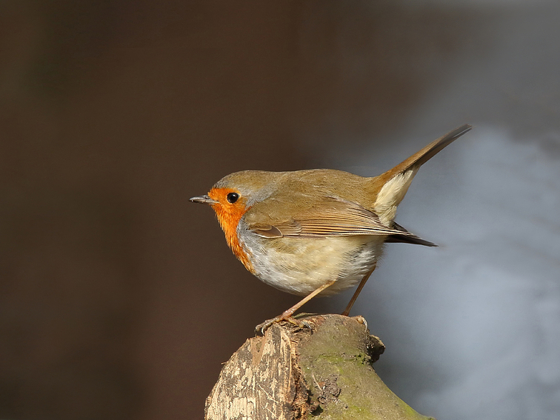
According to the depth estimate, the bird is 10.0 in from the camera.
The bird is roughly 2.3 in across.
